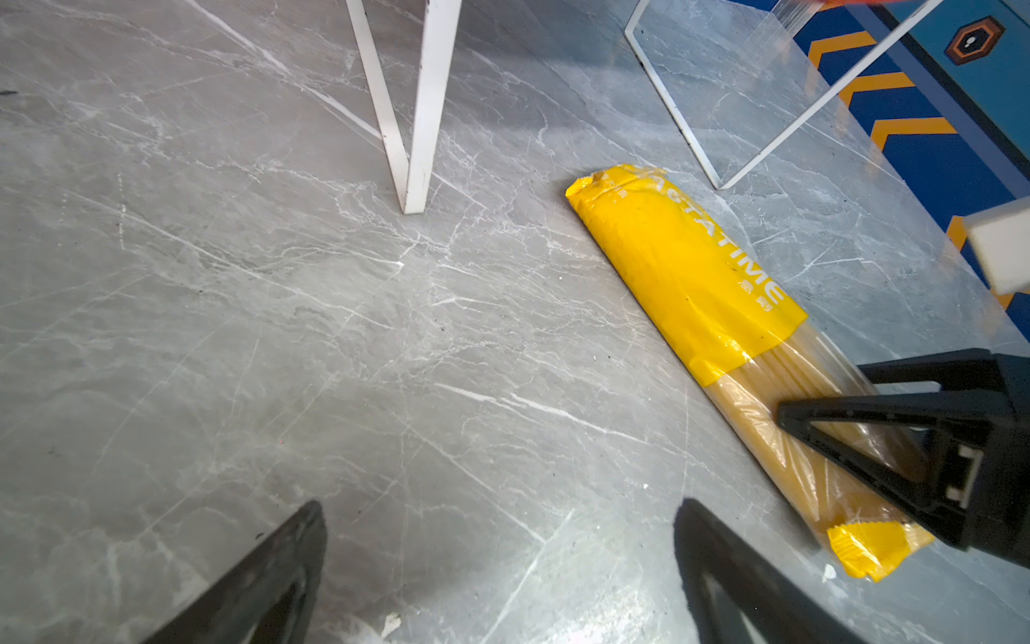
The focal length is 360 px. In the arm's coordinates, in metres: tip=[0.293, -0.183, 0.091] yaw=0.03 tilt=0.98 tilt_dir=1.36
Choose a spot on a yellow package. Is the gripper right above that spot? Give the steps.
Yellow package: at (759, 358)
Spot straight below the gripper: (449, 517)
Gap right in the image ≈ 0.175 m
Gap up in the image ≈ 0.078 m
Image right, in the arm's axes = (cos(yaw), sin(yaw)) = (cos(0.03), sin(0.03)) = (1.000, 0.030)
Image up, in the arm's axes = (-sin(yaw), cos(yaw)) = (-0.030, 1.000)
Move = gap right × image right + gap up × image up = 0.175 × (1.000, 0.030) + 0.078 × (-0.030, 1.000) = (0.173, 0.083) m
New position = tip + move = (0.293, -0.183) + (0.173, 0.083) = (0.466, -0.100) m
Distance to move = √(0.173² + 0.083²) = 0.192 m
Lined up (within 0.02 m)? 0.192 ≥ 0.02, so no
